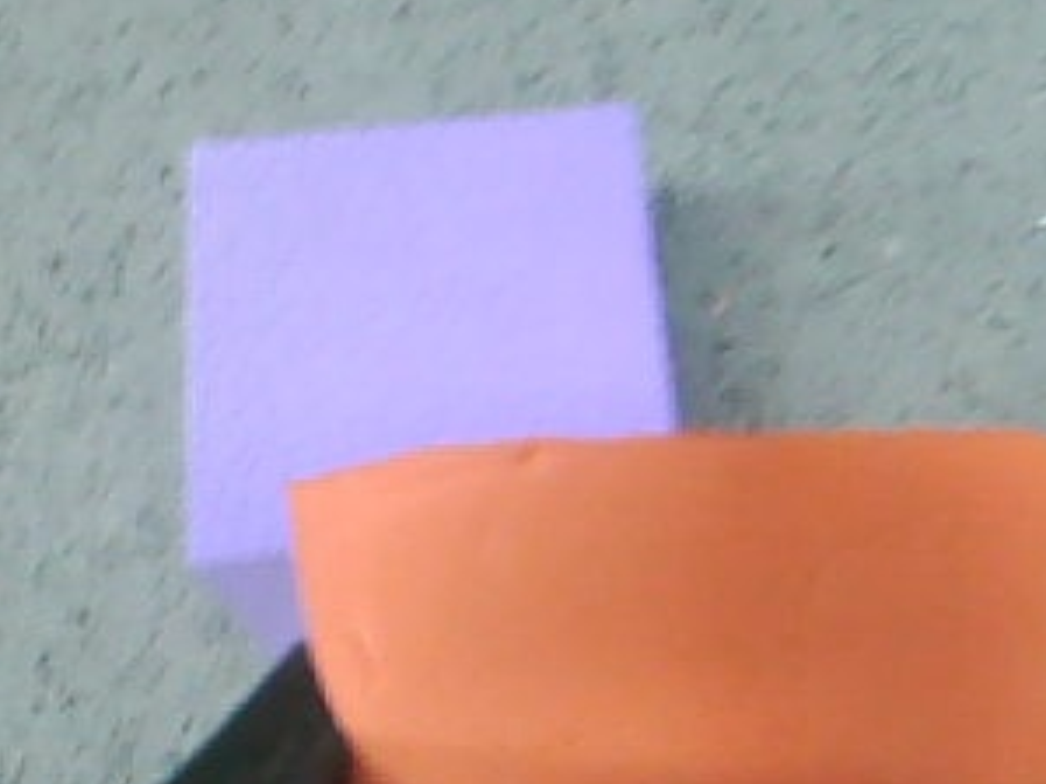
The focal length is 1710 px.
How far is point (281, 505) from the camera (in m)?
0.21
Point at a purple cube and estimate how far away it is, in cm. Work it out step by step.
Position in the image: (432, 281)
Endpoints: (185, 400), (666, 357)
Apparent size = sqrt((666 - 185)^2 + (400 - 357)^2) = 483 px
Physical size: about 6.0 cm
Distance = focal length * physical size / apparent size = 1710 * 6.0 / 483 = 21.2 cm
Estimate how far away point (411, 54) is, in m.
0.31
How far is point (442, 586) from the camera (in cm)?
10.4
